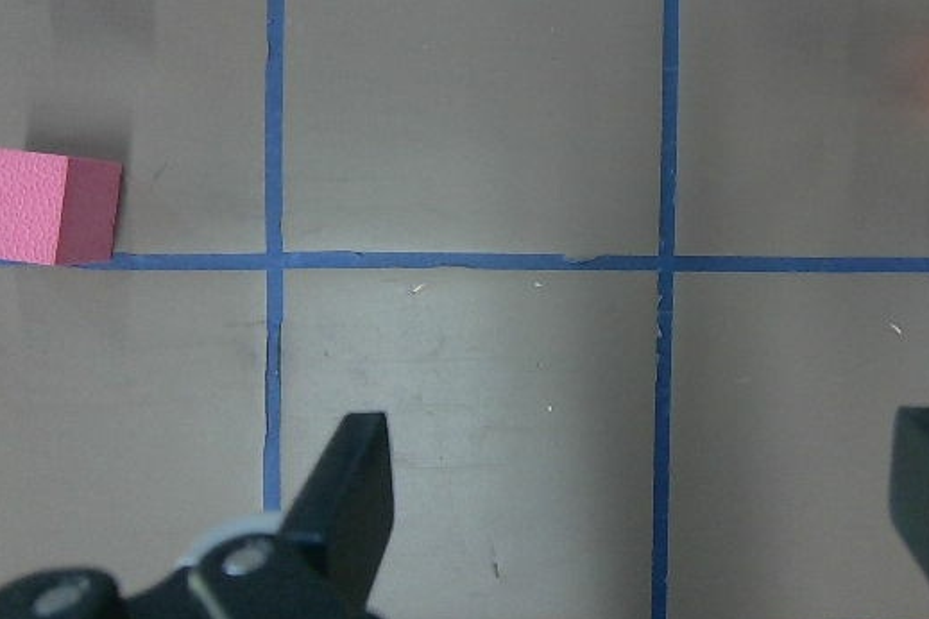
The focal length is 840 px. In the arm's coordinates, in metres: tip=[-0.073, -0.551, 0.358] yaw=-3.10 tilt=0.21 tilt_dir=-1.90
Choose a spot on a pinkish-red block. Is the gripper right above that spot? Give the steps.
Pinkish-red block: at (54, 201)
Going straight down, the gripper lands at: (569, 279)
Error right in the image ≈ -0.277 m
Error up in the image ≈ 0.052 m
Image right, in the arm's axes = (cos(yaw), sin(yaw)) = (cos(-3.10), sin(-3.10)) = (-0.999, -0.042)
Image up, in the arm's axes = (-sin(yaw), cos(yaw)) = (0.042, -0.999)
Move = error right · image right + error up · image up = -0.277 · (-0.999, -0.042) + 0.052 · (0.042, -0.999) = (0.279, -0.040) m
Goal = tip + move = (-0.073, -0.551) + (0.279, -0.040) = (0.206, -0.591) m
Distance to move = √(0.279² + (-0.040)²) = 0.282 m
Lined up (within 0.02 m)? 0.282 ≥ 0.02, so no
